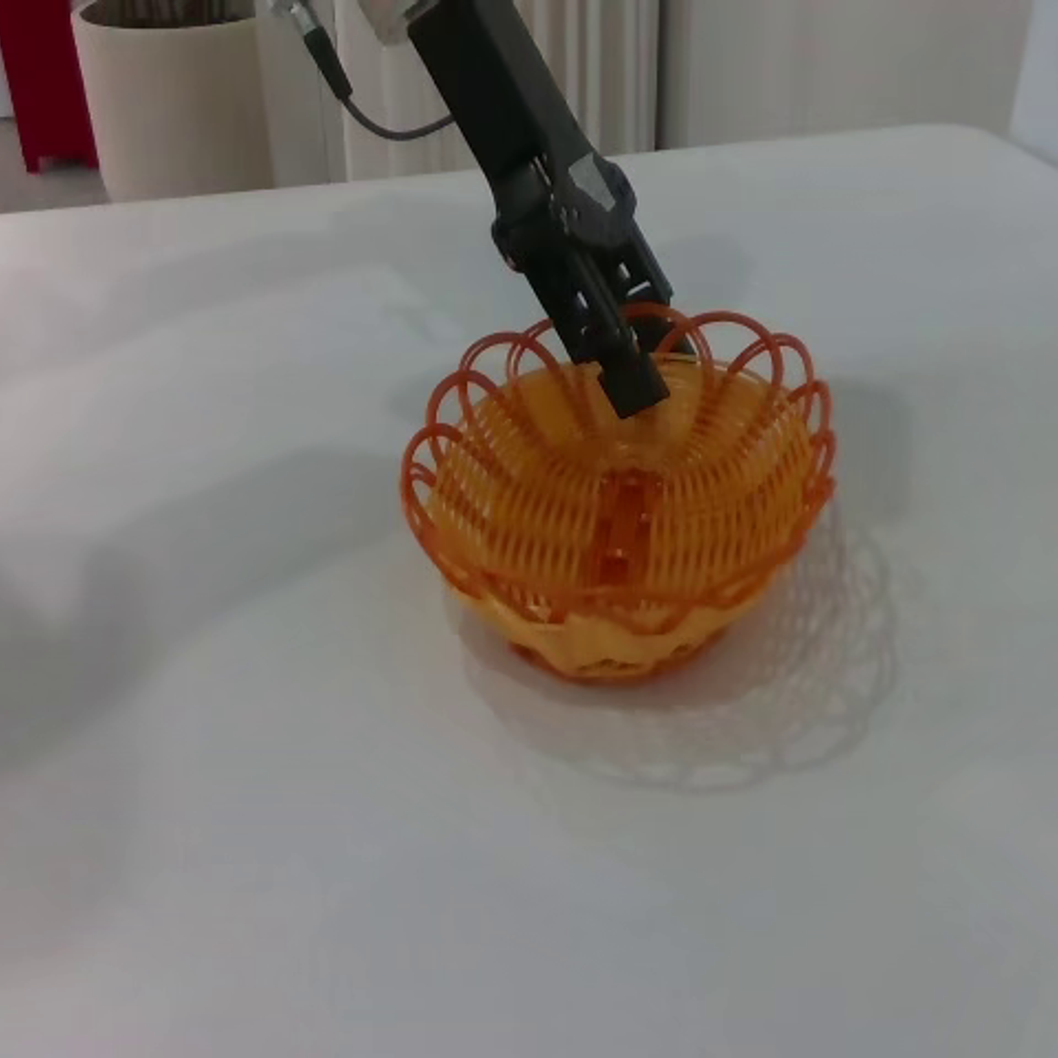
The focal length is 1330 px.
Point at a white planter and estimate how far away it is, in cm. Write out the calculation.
Pixel: (173, 93)
Opposite edges: (89, 106), (260, 87)
Span in pixels = √((260 - 89)² + (106 - 87)²) = 172 px
Actual span ≈ 24.4 cm
Distance = focal length · actual span / span in pixels = 1330 · 24.4 / 172 = 188.7 cm
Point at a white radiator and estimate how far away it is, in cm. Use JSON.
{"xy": [598, 45], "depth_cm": 176.9}
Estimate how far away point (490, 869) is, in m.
0.307
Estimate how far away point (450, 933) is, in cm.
29.1
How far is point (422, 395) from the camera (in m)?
0.512
